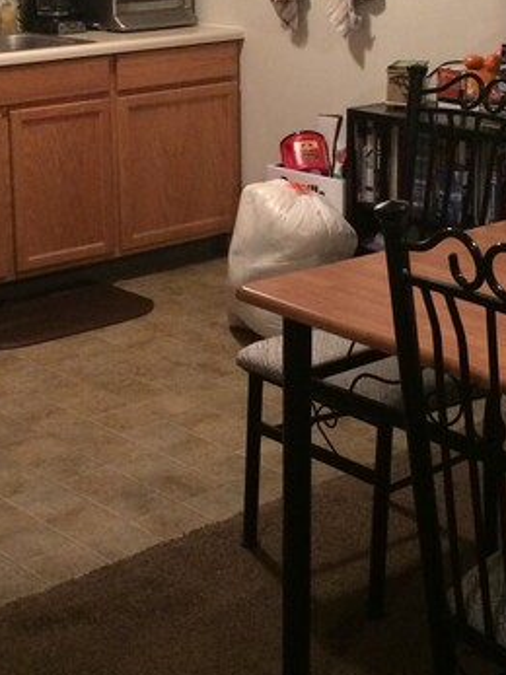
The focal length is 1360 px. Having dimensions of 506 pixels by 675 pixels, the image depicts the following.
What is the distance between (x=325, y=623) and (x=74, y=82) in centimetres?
248

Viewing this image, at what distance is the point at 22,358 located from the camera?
4272mm

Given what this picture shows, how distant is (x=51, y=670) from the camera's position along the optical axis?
2.66 metres

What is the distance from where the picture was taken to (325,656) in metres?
2.71

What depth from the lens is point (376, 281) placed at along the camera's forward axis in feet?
7.98

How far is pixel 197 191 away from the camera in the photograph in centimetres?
515

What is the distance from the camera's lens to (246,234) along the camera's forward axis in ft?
14.3

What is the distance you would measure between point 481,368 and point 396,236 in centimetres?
28

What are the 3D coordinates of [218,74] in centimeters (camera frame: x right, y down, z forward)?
(-13, -100, 510)

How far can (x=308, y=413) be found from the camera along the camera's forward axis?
2.39 m

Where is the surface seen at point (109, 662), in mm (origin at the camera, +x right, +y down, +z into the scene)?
(-275, 621, 2678)

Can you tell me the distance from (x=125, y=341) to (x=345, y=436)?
1015 millimetres

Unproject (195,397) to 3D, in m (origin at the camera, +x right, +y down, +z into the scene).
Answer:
(-0.17, 0.17, 3.97)

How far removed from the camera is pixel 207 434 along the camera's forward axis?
373 centimetres

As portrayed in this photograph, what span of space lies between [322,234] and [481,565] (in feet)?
7.44

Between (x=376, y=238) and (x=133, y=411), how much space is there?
114 centimetres

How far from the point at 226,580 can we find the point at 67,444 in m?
0.85

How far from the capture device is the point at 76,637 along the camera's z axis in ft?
9.06
